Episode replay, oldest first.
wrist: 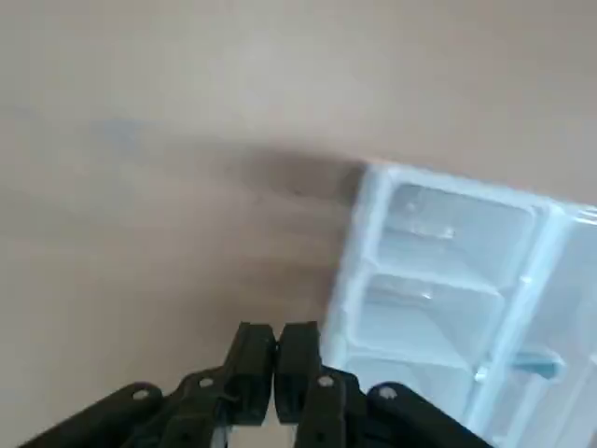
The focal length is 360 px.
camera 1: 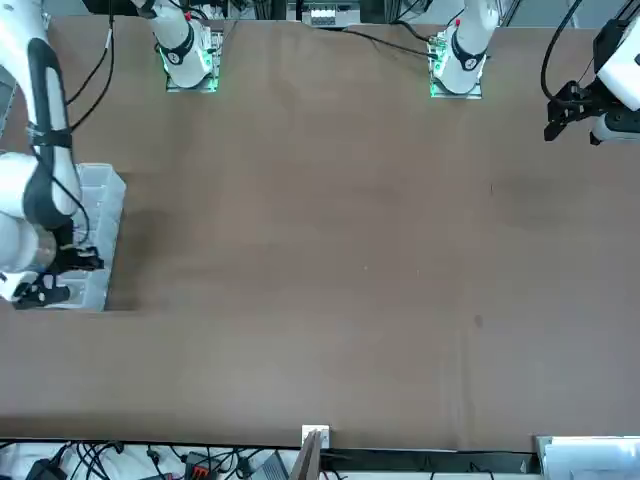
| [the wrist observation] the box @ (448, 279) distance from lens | 0.229 m |
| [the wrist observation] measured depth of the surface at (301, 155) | 0.290 m |
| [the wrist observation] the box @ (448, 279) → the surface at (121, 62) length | 0.282 m |
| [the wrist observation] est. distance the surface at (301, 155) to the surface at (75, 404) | 0.335 m |
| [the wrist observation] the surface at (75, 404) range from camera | 0.360 m |
